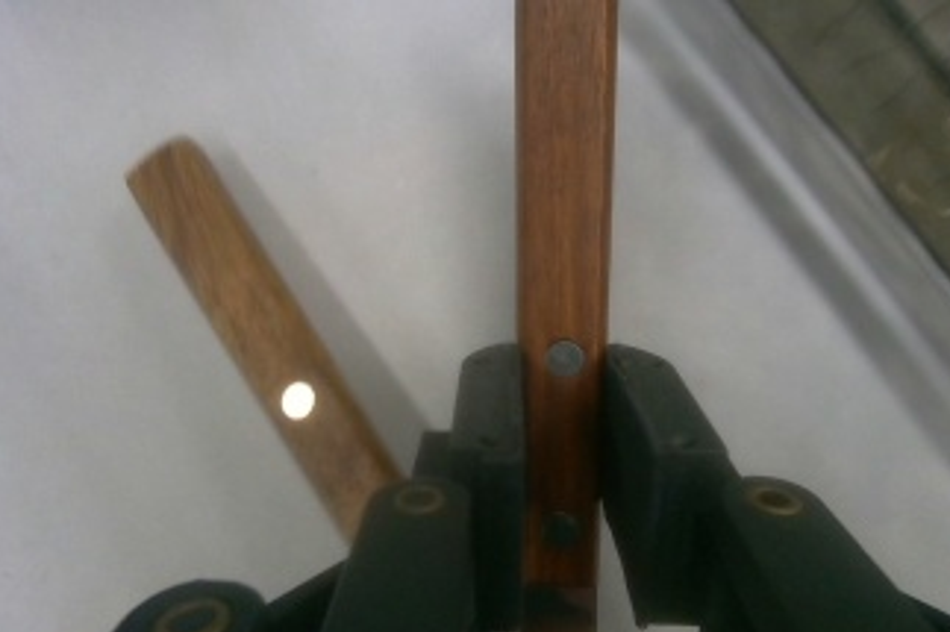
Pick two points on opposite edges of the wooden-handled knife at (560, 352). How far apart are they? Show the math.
Physical size ≈ 1.1 cm
Edges: (525, 352), (604, 352)
Size in the image = 604 − 525 = 79 px
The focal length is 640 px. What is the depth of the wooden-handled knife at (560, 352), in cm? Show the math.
Distance = focal length × physical size / size in the image = 640 × 1.1 / 79 = 8.9 cm
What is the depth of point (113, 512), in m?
0.13
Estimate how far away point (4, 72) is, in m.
0.14
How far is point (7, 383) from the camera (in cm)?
13.0
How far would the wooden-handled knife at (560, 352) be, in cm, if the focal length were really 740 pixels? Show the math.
Distance = focal length × physical size / size in the image = 740 × 1.1 / 79 = 10.3 cm
